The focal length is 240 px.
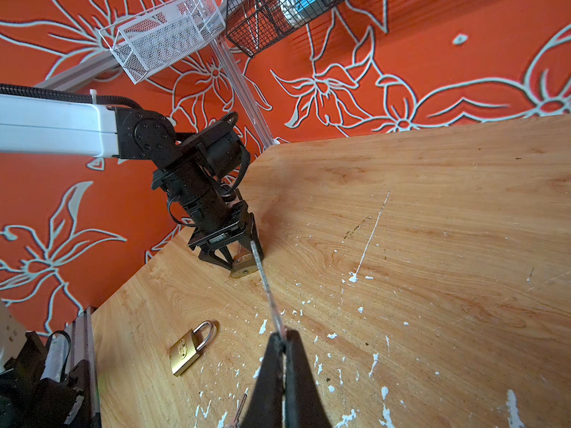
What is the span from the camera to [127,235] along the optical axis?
67.9 cm

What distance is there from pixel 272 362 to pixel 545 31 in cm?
54.0

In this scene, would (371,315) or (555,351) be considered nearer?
(555,351)

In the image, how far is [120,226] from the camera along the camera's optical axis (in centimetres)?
66.6

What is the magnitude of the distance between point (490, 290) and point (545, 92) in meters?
0.349

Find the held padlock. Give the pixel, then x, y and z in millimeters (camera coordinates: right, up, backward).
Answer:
[243,268], at (-76, -90, -433)

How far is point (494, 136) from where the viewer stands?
1.283ft

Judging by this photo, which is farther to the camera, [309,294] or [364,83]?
[364,83]

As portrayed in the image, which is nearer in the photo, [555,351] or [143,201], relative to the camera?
[555,351]

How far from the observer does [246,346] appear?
0.331 m

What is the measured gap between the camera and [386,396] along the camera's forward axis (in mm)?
225

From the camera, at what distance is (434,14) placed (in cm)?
40.1

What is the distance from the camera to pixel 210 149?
13.44 inches

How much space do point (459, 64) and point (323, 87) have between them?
30.4 cm

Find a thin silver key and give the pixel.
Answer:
[265,282]

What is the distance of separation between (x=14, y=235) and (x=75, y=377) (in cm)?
33.8

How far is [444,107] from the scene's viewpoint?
1.570 ft

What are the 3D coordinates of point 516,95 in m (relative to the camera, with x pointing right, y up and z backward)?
(0.388, 0.187, -0.400)

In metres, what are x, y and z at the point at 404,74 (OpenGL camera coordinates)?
(0.245, 0.270, -0.487)
